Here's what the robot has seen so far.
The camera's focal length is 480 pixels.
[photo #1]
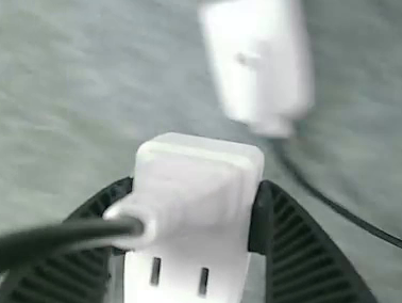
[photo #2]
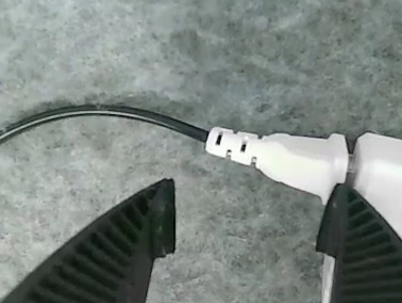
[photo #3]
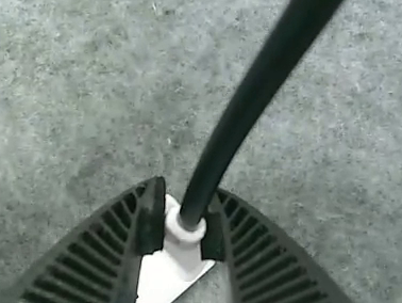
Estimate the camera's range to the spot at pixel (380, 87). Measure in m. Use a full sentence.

By my estimate, the spot at pixel (380, 87) is 0.183 m from the camera.

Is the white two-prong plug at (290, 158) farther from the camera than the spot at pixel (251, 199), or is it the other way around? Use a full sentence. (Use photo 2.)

Given the white two-prong plug at (290, 158) and the spot at pixel (251, 199), the farther one from the lens is the spot at pixel (251, 199).

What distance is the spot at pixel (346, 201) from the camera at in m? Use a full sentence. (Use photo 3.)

From the lens, the spot at pixel (346, 201) is about 0.175 m away.

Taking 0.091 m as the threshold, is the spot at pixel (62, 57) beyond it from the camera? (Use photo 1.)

yes

